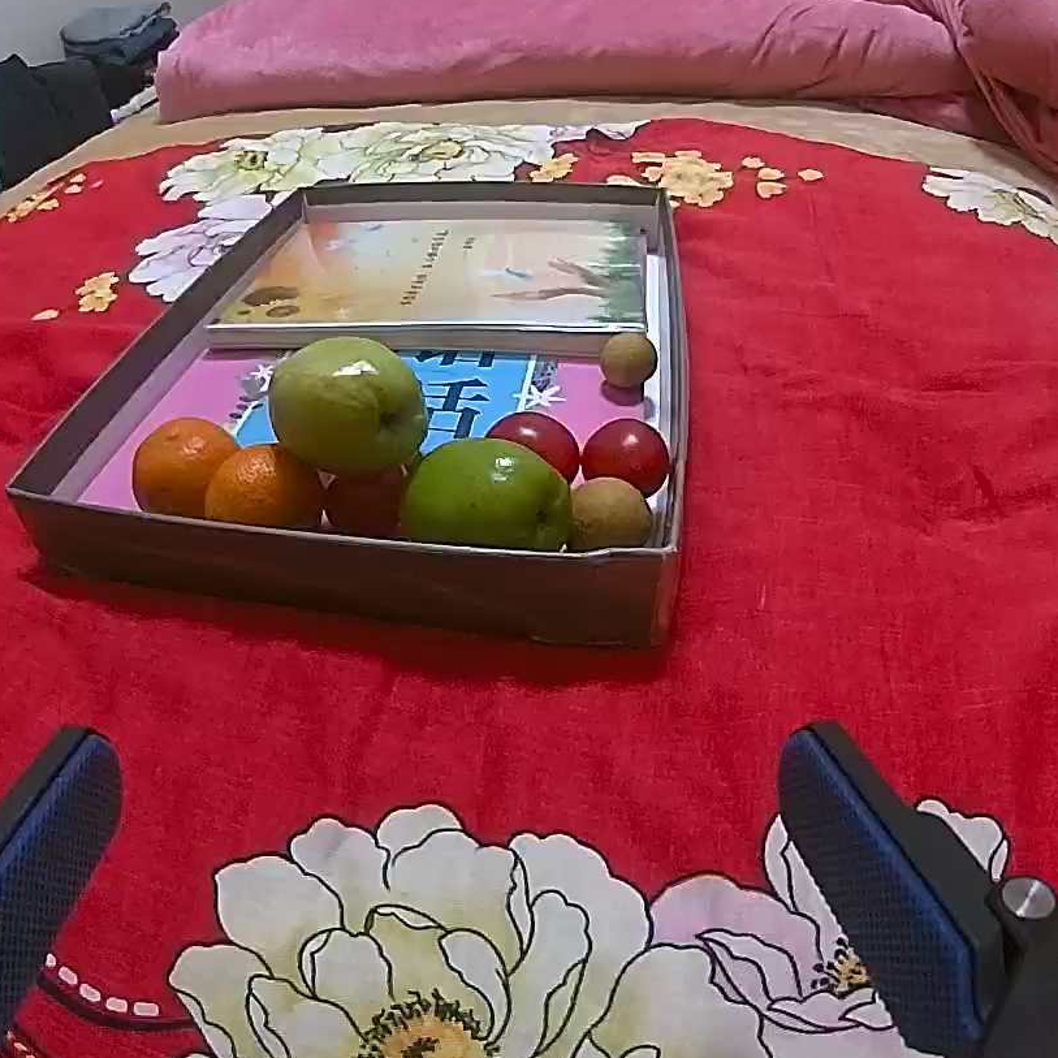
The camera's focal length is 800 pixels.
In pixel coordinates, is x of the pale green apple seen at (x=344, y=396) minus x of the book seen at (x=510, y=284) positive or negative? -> Negative.
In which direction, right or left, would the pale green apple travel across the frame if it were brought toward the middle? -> Right.
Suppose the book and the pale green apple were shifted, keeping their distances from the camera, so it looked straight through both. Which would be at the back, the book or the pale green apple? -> The book.
